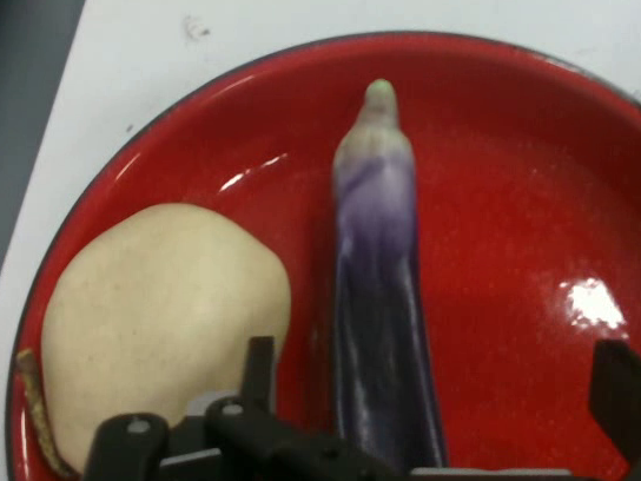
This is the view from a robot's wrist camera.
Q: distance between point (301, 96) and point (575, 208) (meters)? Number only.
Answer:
0.111
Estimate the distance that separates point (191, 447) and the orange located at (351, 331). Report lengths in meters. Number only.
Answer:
Not found
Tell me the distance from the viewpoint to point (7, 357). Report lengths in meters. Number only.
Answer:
0.275
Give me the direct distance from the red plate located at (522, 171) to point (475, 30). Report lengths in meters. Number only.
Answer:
0.073
